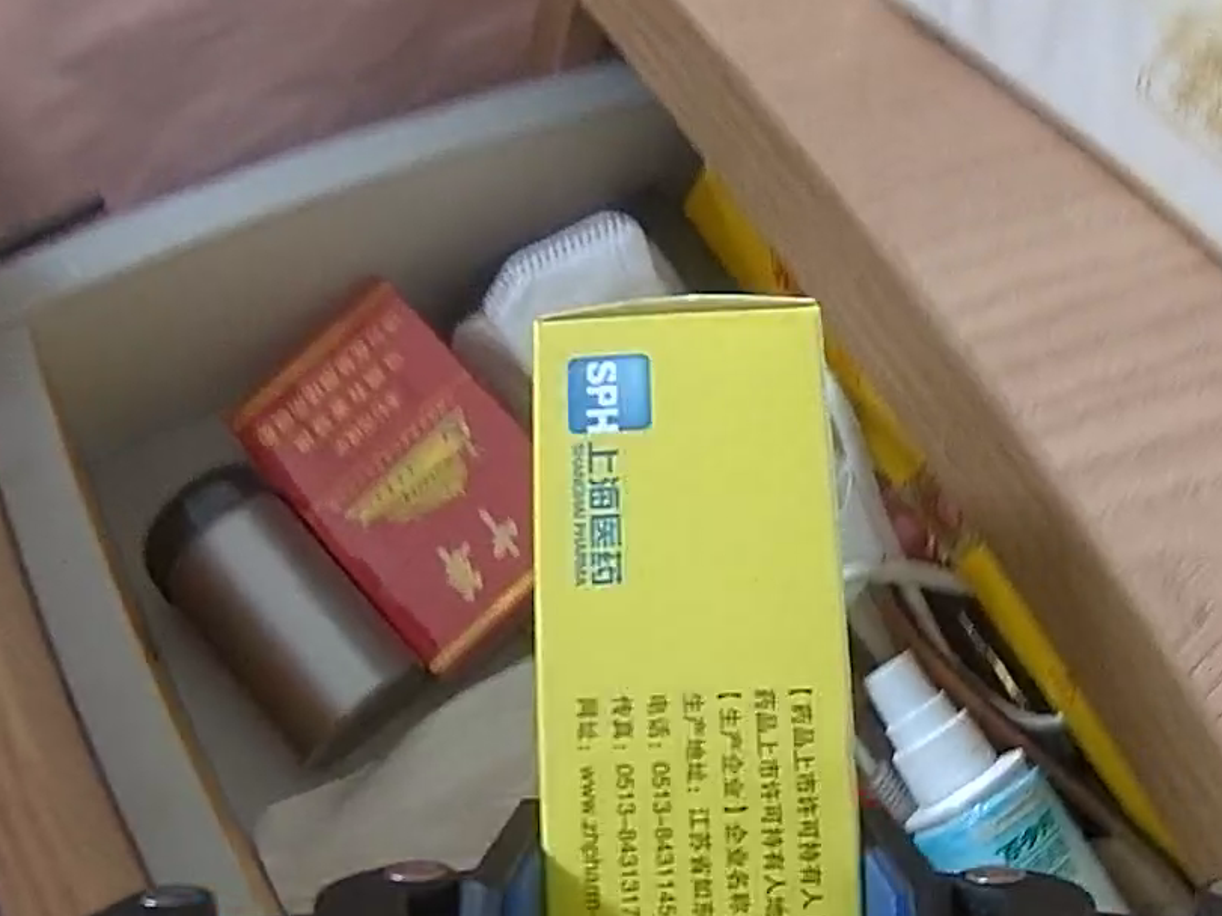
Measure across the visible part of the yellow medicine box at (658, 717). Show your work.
Actual size ≈ 3.5 cm
Endpoints: (536, 724), (851, 708)
Size in pixels = sqrt((851 - 536)^2 + (724 - 708)^2) = 315 px
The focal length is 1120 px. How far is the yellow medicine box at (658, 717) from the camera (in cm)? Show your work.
Distance from the camera = focal length * actual size / size in pixels = 1120 * 3.5 / 315 = 12.4 cm
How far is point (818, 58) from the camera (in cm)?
25.1
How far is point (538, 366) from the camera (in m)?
0.130
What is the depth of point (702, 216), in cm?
33.5
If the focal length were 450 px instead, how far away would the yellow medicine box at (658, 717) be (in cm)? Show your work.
Distance from the camera = focal length * actual size / size in pixels = 450 * 3.5 / 315 = 5.0 cm
